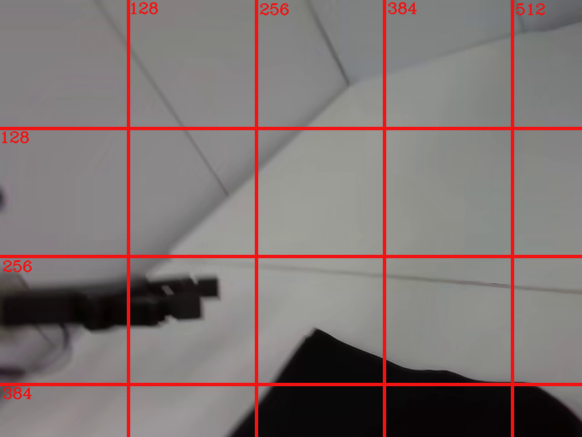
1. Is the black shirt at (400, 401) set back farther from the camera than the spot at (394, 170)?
No
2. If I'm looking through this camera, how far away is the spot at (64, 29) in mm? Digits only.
844
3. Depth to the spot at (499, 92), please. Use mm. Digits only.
783
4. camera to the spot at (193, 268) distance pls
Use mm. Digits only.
811
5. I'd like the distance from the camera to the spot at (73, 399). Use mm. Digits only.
654
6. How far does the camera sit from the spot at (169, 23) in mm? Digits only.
949
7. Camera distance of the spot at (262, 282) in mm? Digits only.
668
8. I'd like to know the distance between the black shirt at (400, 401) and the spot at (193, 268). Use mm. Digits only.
469
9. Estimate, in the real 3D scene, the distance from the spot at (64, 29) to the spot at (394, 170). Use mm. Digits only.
541
